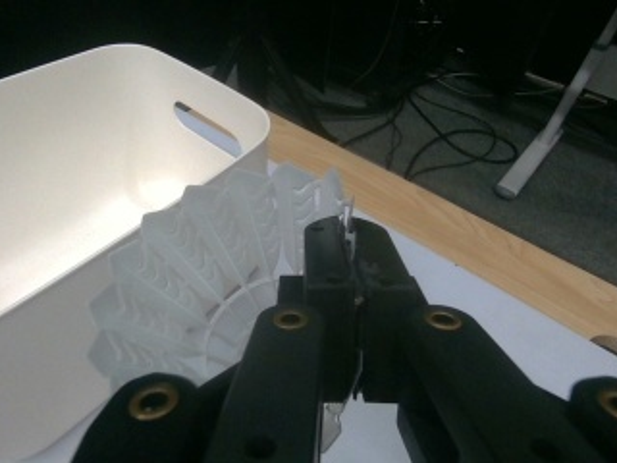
* **camera range to the bin wall at [37, 193] (inches):** 13.8
* **the point at [407, 309] vs the point at [521, 176] closest:** point at [407, 309]
* **the point at [261, 24] z distance from camera (inches):** 55.7
* **estimated depth of the point at [278, 369] (inches):** 2.4
* **camera range to the point at [610, 429] (inches):** 2.1
* **the point at [477, 128] z-depth (inches):** 65.3
